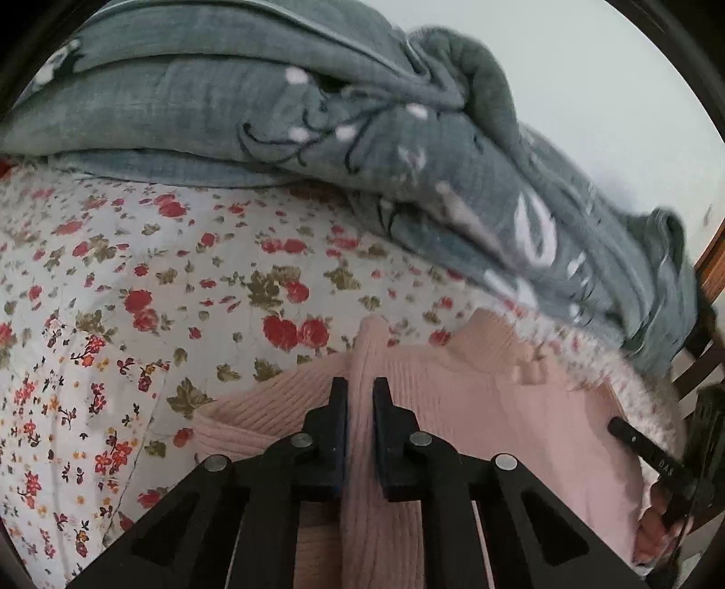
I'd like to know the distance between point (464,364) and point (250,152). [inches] ~9.0 in.
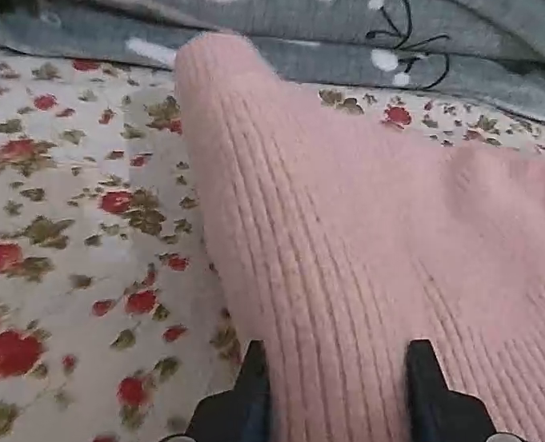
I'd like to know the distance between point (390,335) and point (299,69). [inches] ~10.5 in.
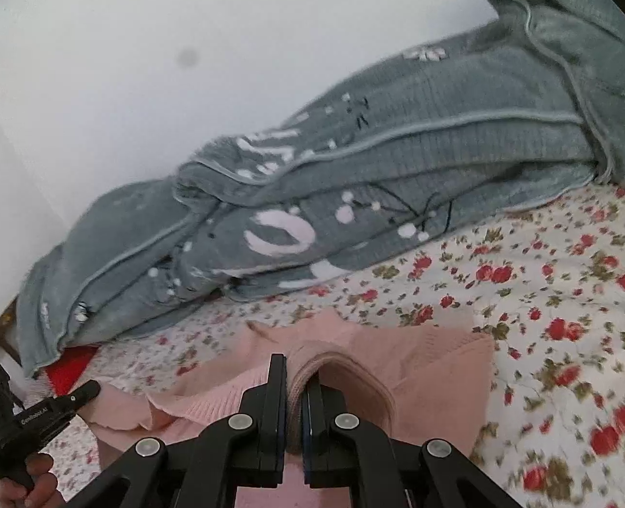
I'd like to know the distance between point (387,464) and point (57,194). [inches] ~53.0 in.
